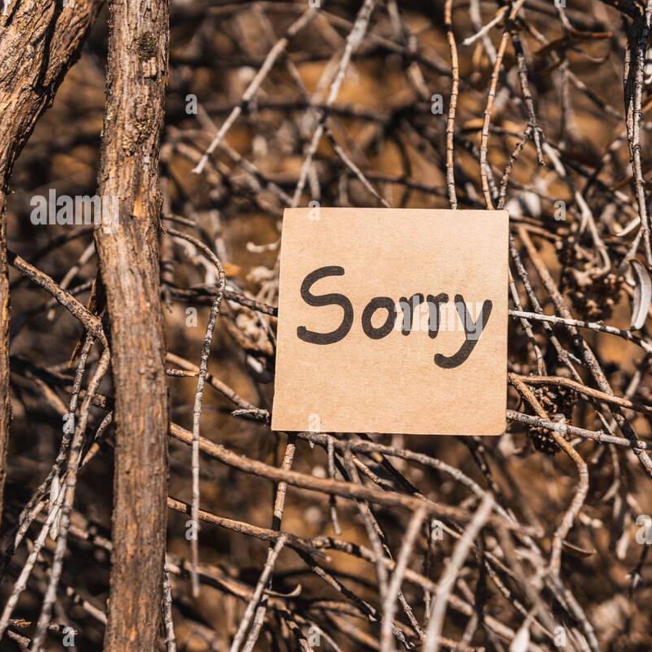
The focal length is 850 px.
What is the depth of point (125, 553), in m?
0.288
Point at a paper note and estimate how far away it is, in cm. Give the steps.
Position in the image: (391, 322)
Edge pixels: (277, 347), (506, 296)
Apparent size = √((506 − 277)² + (347 − 296)²) = 235 px
Physical size ≈ 9.6 cm
Depth = focal length × physical size / apparent size = 850 × 9.6 / 235 = 34.7 cm
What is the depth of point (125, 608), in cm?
28.7
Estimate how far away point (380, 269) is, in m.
0.349
